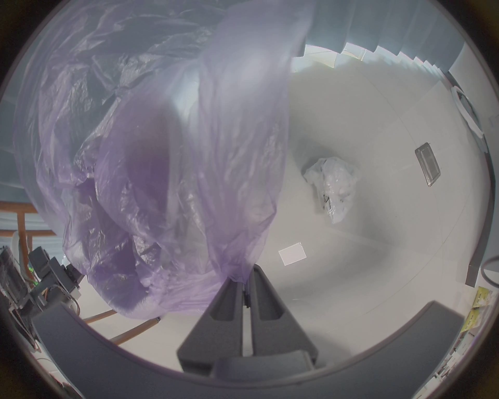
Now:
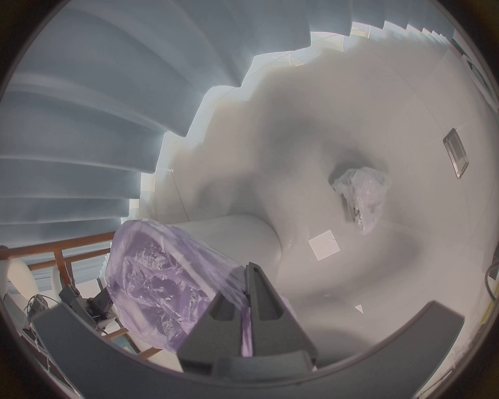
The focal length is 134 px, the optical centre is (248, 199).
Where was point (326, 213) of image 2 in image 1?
[296, 203]
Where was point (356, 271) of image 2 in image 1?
[326, 265]
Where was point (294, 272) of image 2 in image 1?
[261, 263]
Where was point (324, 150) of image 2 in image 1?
[299, 144]
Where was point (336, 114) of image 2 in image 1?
[315, 115]
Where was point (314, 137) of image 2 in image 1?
[292, 132]
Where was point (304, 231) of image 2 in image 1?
[274, 219]
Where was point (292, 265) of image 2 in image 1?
[259, 256]
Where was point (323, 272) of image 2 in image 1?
[292, 265]
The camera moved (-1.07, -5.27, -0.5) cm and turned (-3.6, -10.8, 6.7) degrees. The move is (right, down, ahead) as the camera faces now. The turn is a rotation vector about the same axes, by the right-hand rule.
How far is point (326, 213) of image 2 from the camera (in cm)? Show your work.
Same point in image 1: (296, 203)
Lens distortion: too large to triangulate
Depth ≈ 25.3 cm
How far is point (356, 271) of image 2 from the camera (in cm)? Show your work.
Same point in image 1: (326, 265)
Lens distortion: too large to triangulate
Depth ≈ 22.1 cm
